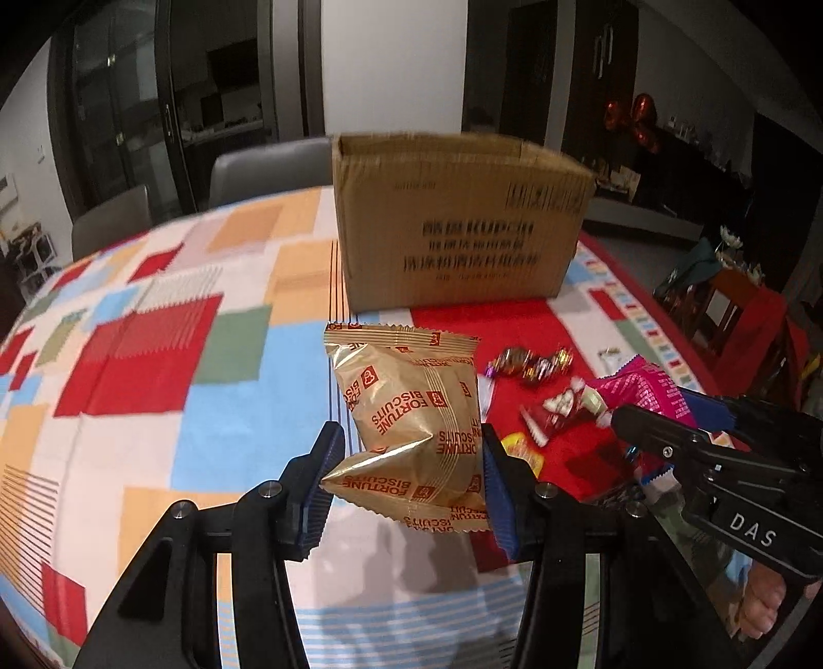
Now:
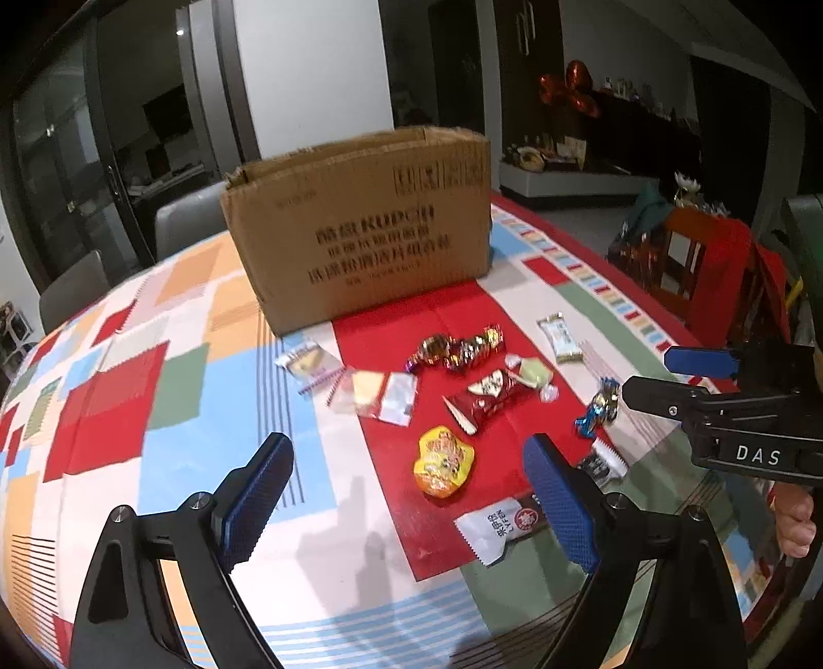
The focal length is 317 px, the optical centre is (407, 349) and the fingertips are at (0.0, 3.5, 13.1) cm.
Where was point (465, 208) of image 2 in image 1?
[559, 233]
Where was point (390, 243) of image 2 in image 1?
[487, 249]
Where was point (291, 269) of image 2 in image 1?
[389, 252]
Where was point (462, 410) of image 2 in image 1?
[537, 423]
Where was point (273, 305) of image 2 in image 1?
[358, 282]
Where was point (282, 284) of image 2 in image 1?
[375, 264]
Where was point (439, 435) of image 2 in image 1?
[517, 441]
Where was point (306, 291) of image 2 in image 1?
[396, 275]
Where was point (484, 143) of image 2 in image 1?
[590, 178]
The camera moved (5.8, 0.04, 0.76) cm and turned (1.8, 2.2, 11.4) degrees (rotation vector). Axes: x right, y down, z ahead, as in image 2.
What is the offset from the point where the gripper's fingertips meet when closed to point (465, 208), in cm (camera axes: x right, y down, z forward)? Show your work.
Same point in image 1: (559, 233)
Lens distortion: too large to triangulate
Depth by eye ~ 26.5 cm
Right of the camera ~ 5.3 cm
Down from the camera ~ -12.9 cm
From the fingertips = (right, down, depth) - fingertips = (5.3, -12.9, 26.5) - (0.0, 3.5, 13.1) = (5.3, -16.4, 13.4) cm
Would the fingertips close on that exact spot? no
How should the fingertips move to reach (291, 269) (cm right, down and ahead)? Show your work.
Same point in image 1: (389, 252)
Lens distortion: too large to triangulate
Depth by eye ~ 25.1 cm
Right of the camera ~ -9.9 cm
Down from the camera ~ -6.8 cm
From the fingertips = (right, down, depth) - fingertips = (-9.9, -6.8, 25.1) - (0.0, 3.5, 13.1) = (-9.9, -10.3, 12.0) cm
Would the fingertips close on that exact spot? no
